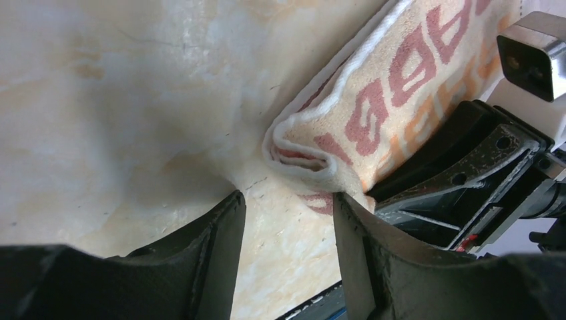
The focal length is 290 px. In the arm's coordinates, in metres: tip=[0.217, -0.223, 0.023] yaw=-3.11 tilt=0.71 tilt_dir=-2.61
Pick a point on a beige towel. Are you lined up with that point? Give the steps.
Beige towel: pixel (360, 119)
Where the gripper would land if lowered straight down: (267, 180)
Error right in the picture ≈ 0.047 m
Error up in the picture ≈ 0.032 m
Picture right, in the arm's axes = (cos(yaw), sin(yaw)) = (cos(-3.11), sin(-3.11)) = (-1.000, -0.032)
Picture up, in the arm's axes = (-sin(yaw), cos(yaw)) = (0.032, -1.000)
Move = error right × picture right + error up × picture up = 0.047 × (-1.000, -0.032) + 0.032 × (0.032, -1.000) = (-0.046, -0.034) m
Target = tip + move = (0.217, -0.223) + (-0.046, -0.034) = (0.171, -0.257) m
Length of the move = √((-0.046)² + (-0.034)²) = 0.057 m
Lined up (within 0.02 m)? 0.057 ≥ 0.02, so no
